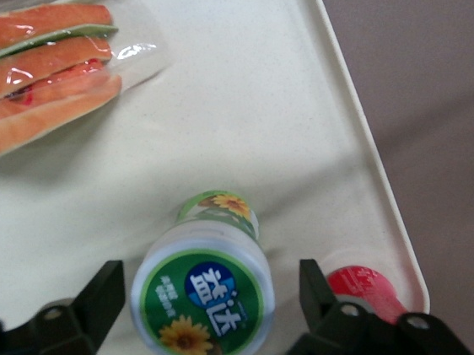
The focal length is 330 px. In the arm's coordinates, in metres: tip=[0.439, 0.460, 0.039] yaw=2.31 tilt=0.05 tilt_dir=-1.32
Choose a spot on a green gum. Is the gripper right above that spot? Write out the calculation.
Green gum: pixel (207, 289)
Where the gripper would land: (214, 265)
Gap right in the picture: about 0.001 m
Gap up in the picture: about 0.007 m, after correcting for the viewing angle (in raw pixels, the point is below the landing spot)
Picture right, in the arm's axes = (cos(yaw), sin(yaw)) = (cos(2.31), sin(2.31)) = (-0.674, 0.739)
Picture up, in the arm's axes = (-sin(yaw), cos(yaw)) = (-0.739, -0.674)
Move = gap right * picture right + gap up * picture up = 0.001 * (-0.674, 0.739) + 0.007 * (-0.739, -0.674) = (-0.006, -0.004) m
Goal = tip + move = (0.439, 0.460) + (-0.006, -0.004) = (0.433, 0.456) m
Length of the move = sqrt((-0.006)^2 + (-0.004)^2) = 0.007 m
Lined up (within 0.02 m)? 0.007 < 0.02, so yes
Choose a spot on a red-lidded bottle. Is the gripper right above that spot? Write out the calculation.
Red-lidded bottle: pixel (365, 289)
Where the gripper would land: (214, 265)
Gap right in the picture: about 0.082 m
Gap up in the picture: about -0.029 m
Picture right, in the arm's axes = (cos(yaw), sin(yaw)) = (cos(2.31), sin(2.31)) = (-0.674, 0.739)
Picture up, in the arm's axes = (-sin(yaw), cos(yaw)) = (-0.739, -0.674)
Move = gap right * picture right + gap up * picture up = 0.082 * (-0.674, 0.739) + (-0.029) * (-0.739, -0.674) = (-0.034, 0.080) m
Goal = tip + move = (0.439, 0.460) + (-0.034, 0.080) = (0.405, 0.540) m
Length of the move = sqrt((-0.034)^2 + 0.080^2) = 0.087 m
Lined up (within 0.02 m)? 0.087 >= 0.02, so no
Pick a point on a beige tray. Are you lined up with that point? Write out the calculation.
Beige tray: pixel (239, 103)
Where the gripper would land: (214, 265)
Gap right in the picture: about 0.012 m
Gap up in the picture: about 0.078 m
Picture right, in the arm's axes = (cos(yaw), sin(yaw)) = (cos(2.31), sin(2.31)) = (-0.674, 0.739)
Picture up, in the arm's axes = (-sin(yaw), cos(yaw)) = (-0.739, -0.674)
Move = gap right * picture right + gap up * picture up = 0.012 * (-0.674, 0.739) + 0.078 * (-0.739, -0.674) = (-0.066, -0.044) m
Goal = tip + move = (0.439, 0.460) + (-0.066, -0.044) = (0.373, 0.416) m
Length of the move = sqrt((-0.066)^2 + (-0.044)^2) = 0.079 m
Lined up (within 0.02 m)? 0.079 >= 0.02, so no
